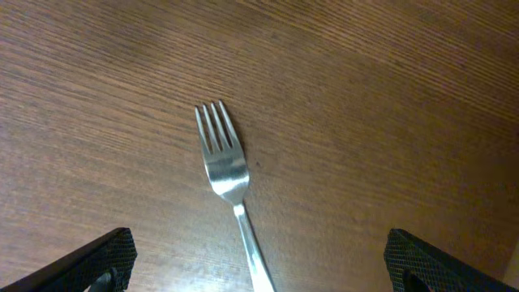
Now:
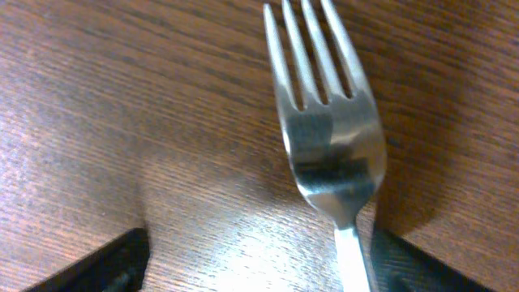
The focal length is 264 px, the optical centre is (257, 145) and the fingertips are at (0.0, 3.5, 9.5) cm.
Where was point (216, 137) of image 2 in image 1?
[173, 167]
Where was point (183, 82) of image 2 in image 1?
[157, 141]
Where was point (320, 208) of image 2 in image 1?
[222, 196]
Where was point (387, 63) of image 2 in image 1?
[251, 130]
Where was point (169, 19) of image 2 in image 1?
[149, 112]
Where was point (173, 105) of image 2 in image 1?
[151, 152]
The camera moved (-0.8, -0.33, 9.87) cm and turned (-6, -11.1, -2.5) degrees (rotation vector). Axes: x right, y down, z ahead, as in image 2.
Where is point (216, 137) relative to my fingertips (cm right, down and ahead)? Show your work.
Match in image 1: (173, 167)
Lens distortion: small, but there's too little parallax to triangulate reliably
Estimated depth ≈ 8.8 cm
Right of the camera = (x − centre x) × depth / focal length = (216 − 257) × 8.8 / 264 = -1.4 cm
Down from the camera = (y − centre y) × depth / focal length = (137 − 145) × 8.8 / 264 = -0.3 cm
From the fingertips = (right, down, depth) − fingertips = (-1.4, -0.3, 8.8) − (0.0, 3.5, 9.5) = (-1.4, -3.8, -0.7) cm
Between the fingers? no
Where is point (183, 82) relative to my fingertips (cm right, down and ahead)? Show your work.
Match in image 1: (157, 141)
Lens distortion: small
With the camera's turn undone = (157, 141) rotated by (6, 11.1, 2.5) degrees = (212, 111)
Parallax in x = 212 − 183 = 29 px
Pixels from centre = 212 − 257 = -45 px
Depth = (focal length × move right − pixels from centre × move ahead) / parallax = (264 × (-0.8) − (-45) × 9.87) / 29 = (-211.2 − (-444.15)) / 29 = 232.95 / 29 = 8.0 cm
Right of the camera = (x − centre x) × depth / focal length = (183 − 257) × 8.0 / 264 = -2.2 cm
Down from the camera = (y − centre y) × depth / focal length = (82 − 145) × 8.0 / 264 = -1.9 cm
From the fingertips = (right, down, depth) − fingertips = (-2.2, -1.9, 8.0) − (0.0, 3.5, 9.5) = (-2.2, -5.4, -1.5) cm
Between the fingers? no
